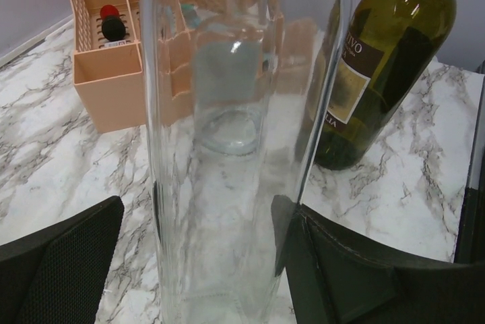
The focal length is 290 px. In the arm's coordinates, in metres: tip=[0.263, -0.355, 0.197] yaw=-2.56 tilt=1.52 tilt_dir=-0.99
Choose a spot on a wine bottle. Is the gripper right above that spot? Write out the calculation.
Wine bottle: at (399, 28)
Spot straight below the gripper: (209, 293)
Error right in the image ≈ 0.154 m
Error up in the image ≈ 0.143 m
Image right, in the arm's axes = (cos(yaw), sin(yaw)) = (cos(-2.56), sin(-2.56)) = (-0.836, -0.549)
Image up, in the arm's axes = (-sin(yaw), cos(yaw)) = (0.549, -0.836)
Move = error right × image right + error up × image up = 0.154 × (-0.836, -0.549) + 0.143 × (0.549, -0.836) = (-0.050, -0.204) m
Goal = tip + move = (0.263, -0.355) + (-0.050, -0.204) = (0.213, -0.559) m
Length of the move = √((-0.050)² + (-0.204)²) = 0.210 m
Lined up (within 0.02 m)? 0.210 ≥ 0.02, so no
